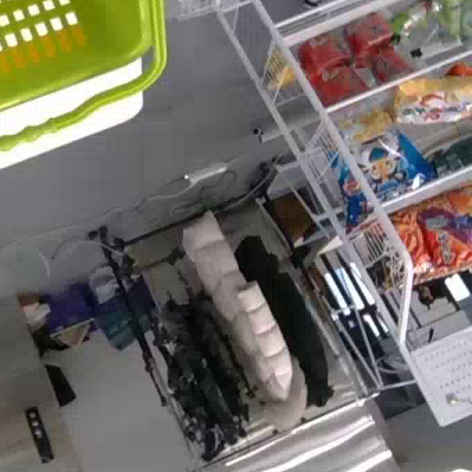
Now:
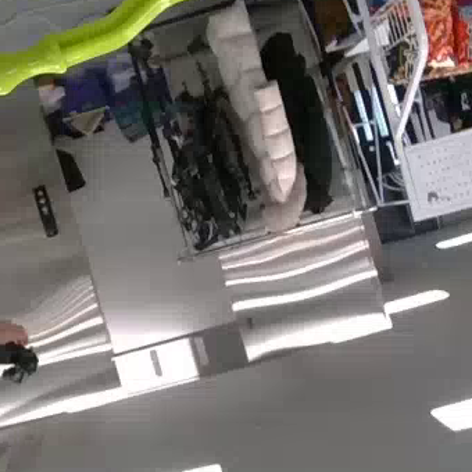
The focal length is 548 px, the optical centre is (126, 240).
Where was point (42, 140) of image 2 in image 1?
[30, 357]
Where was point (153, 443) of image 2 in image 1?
out of view
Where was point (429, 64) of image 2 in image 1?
[413, 273]
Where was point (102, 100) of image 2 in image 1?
[86, 312]
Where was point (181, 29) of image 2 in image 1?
[157, 242]
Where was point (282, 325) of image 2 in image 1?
out of view
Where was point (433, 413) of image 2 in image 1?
out of view
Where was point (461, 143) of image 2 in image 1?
[463, 341]
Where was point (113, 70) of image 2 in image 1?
[95, 283]
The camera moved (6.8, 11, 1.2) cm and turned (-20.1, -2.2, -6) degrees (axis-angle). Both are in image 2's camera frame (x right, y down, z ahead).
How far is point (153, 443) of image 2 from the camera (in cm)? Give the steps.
Same point in image 1: out of view, so can't triangulate
Depth: about 361.0 cm
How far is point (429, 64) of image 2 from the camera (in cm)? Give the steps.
Same point in image 1: (413, 273)
Lens distortion: small
Without the rotation = (413, 273) rotated by (20.1, 2.2, 6) degrees = (455, 109)
Parallax in y = 109 - 64 = 45 px
Pixels from centre = 109 - 240 = -131 px
Depth = (focal length * move down - pixels from centre * move ahead) / parallax = (548 * 11 - (-131) * 1.2) / 45 = (6028 - (-157.2)) / 45 = 6185.2 / 45 = 137.4 cm
